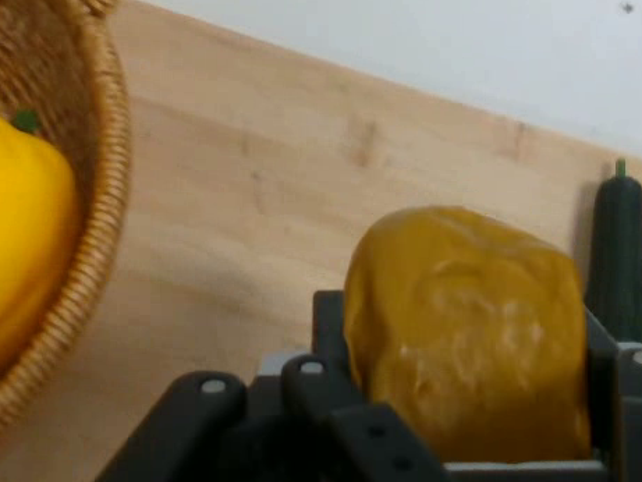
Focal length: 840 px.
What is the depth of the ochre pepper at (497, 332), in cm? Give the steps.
Actual size ≈ 4.5 cm
Edges: (346, 339), (585, 329)
Apparent size = √((585 - 346)² + (339 - 329)²) = 239 px
Distance from the camera = focal length · actual size / apparent size = 840 · 4.5 / 239 = 15.8 cm
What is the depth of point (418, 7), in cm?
39.5
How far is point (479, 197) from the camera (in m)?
0.358
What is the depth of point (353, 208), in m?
0.350
